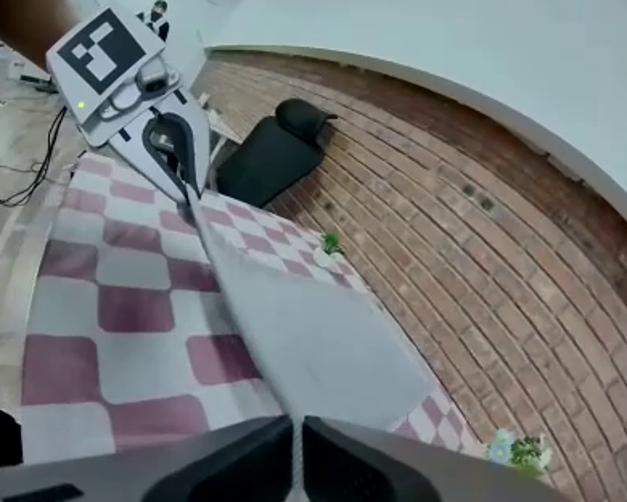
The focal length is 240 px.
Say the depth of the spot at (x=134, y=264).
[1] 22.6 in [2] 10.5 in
[2]
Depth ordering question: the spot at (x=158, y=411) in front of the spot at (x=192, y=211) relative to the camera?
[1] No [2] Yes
[2]
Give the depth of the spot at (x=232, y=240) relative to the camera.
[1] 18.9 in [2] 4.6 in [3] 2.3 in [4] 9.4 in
[1]
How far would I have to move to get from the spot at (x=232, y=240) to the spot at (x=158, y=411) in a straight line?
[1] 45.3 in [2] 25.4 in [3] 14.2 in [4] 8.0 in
[3]
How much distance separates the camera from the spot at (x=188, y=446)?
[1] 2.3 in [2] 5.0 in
[1]
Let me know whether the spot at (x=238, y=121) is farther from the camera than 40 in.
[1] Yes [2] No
[1]
